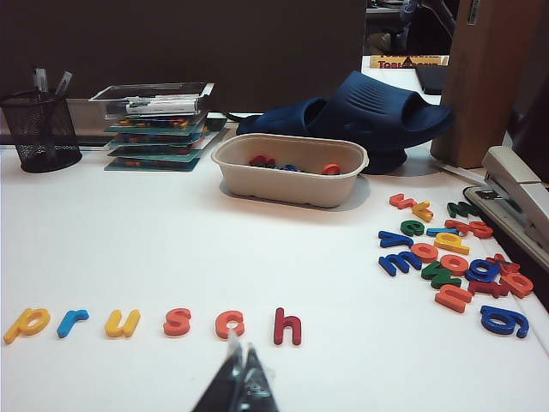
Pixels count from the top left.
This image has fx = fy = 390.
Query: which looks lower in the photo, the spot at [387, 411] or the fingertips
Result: the spot at [387, 411]
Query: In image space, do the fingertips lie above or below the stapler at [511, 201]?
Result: below
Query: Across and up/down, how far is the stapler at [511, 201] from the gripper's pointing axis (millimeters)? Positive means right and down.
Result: (247, 131)
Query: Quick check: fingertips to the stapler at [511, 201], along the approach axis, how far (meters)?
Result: 0.296
